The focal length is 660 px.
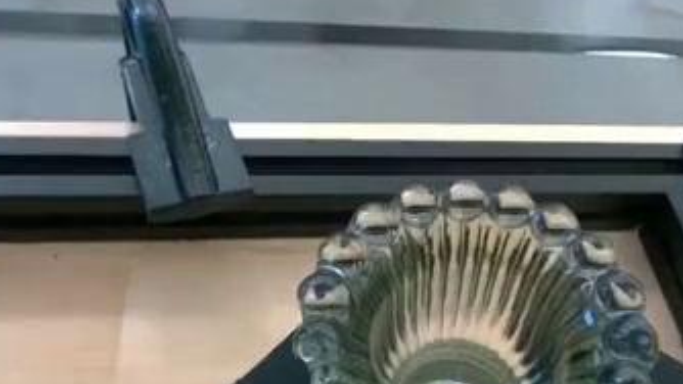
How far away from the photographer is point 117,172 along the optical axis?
174mm

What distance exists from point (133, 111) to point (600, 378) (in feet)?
0.442

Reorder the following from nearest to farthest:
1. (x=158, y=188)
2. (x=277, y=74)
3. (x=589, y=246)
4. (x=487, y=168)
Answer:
(x=589, y=246) < (x=158, y=188) < (x=487, y=168) < (x=277, y=74)

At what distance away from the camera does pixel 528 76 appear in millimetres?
1537

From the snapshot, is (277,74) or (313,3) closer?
(277,74)

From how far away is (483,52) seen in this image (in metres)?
1.571

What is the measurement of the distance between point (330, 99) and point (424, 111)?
0.204 metres

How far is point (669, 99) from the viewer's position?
154.1 cm

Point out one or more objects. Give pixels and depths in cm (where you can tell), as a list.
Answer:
- clear glass candle stick holder [467,362]
- black frame rail [358,178]: 17.6 cm
- black post [164,97]: 16.7 cm

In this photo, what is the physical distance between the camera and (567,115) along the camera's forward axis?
1468 millimetres

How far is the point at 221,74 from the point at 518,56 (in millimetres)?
698

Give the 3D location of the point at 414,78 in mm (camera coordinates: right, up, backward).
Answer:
(168, 254, -1487)

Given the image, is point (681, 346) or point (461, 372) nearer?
point (461, 372)

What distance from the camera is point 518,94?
4.900ft

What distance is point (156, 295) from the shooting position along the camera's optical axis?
0.564 feet

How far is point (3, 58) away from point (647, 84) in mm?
1436

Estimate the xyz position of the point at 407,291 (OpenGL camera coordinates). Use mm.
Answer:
(9, -13, -87)

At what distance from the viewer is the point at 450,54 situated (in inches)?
61.11
